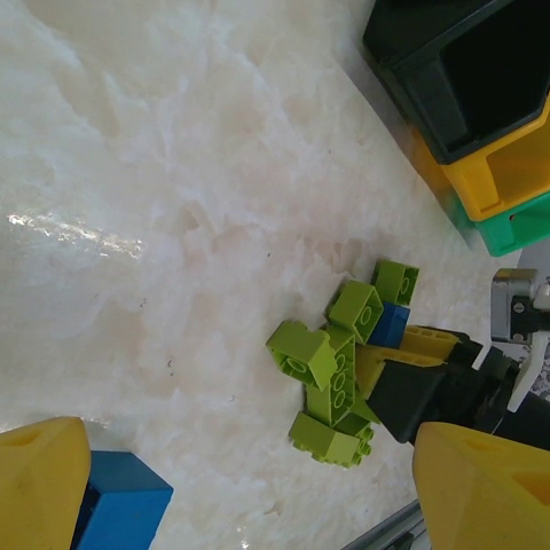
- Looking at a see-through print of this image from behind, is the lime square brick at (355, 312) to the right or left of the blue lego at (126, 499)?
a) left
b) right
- a
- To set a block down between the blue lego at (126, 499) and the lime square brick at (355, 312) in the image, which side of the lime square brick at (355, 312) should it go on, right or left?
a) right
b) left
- b
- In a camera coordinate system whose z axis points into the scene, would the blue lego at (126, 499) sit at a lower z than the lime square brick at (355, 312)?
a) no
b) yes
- b
